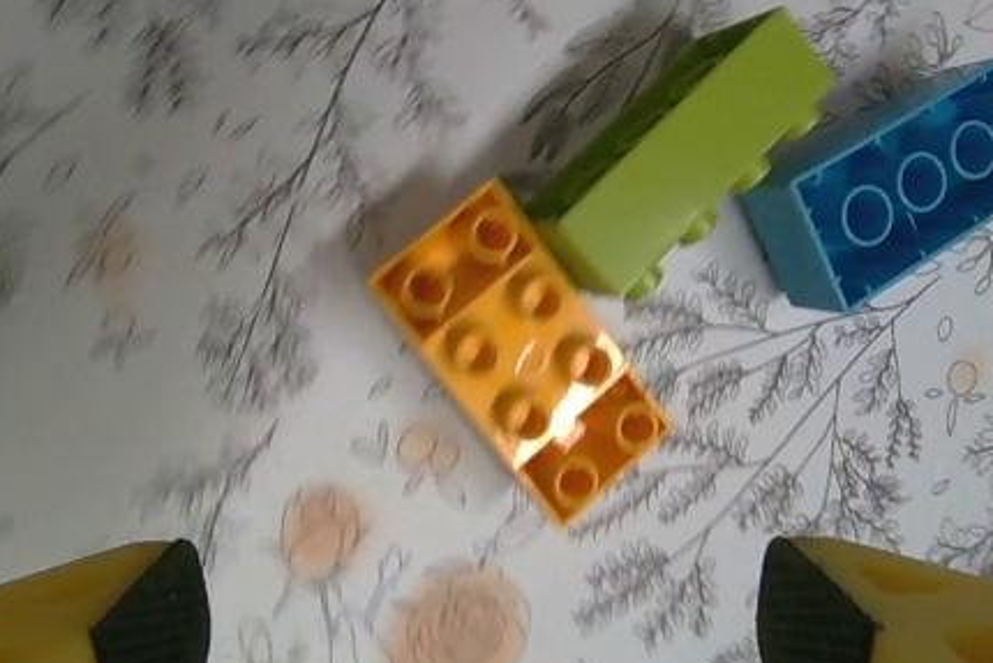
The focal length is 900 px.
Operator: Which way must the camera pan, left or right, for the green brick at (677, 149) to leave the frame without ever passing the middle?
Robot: Left.
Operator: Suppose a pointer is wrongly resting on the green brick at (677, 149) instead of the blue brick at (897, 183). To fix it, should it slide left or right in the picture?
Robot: Right.
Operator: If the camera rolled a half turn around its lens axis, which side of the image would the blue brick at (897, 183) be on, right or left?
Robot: Left.
